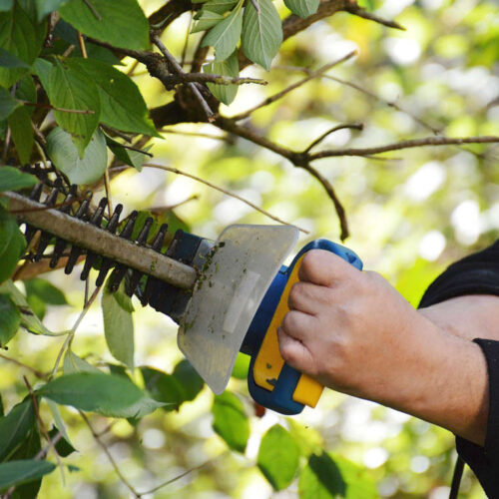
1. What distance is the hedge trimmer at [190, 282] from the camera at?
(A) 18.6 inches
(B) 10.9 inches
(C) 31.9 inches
C
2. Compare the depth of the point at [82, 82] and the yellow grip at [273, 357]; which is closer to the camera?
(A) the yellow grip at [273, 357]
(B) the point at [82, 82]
B
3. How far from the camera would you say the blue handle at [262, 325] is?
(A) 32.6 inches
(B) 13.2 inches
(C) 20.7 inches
A
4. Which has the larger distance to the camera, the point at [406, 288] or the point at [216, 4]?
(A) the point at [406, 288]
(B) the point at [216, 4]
A
